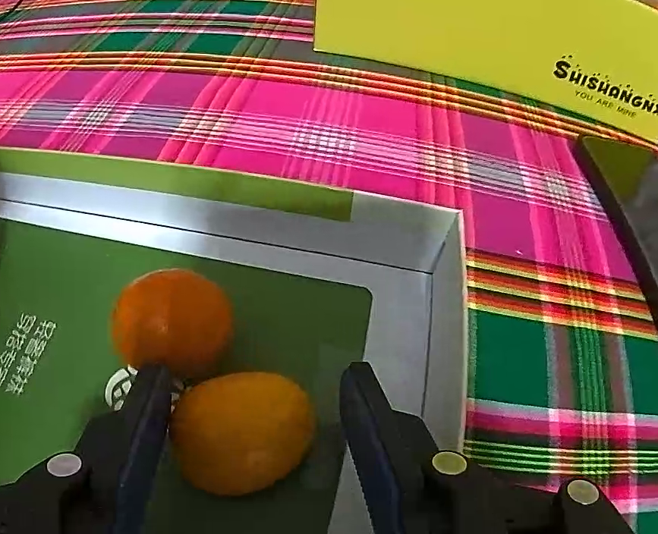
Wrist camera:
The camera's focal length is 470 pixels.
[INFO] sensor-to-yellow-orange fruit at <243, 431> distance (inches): 4.3
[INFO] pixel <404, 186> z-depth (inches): 8.6
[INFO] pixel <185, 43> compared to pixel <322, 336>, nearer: pixel <322, 336>
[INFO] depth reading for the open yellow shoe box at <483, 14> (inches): 9.9
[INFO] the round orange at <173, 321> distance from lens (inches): 4.9
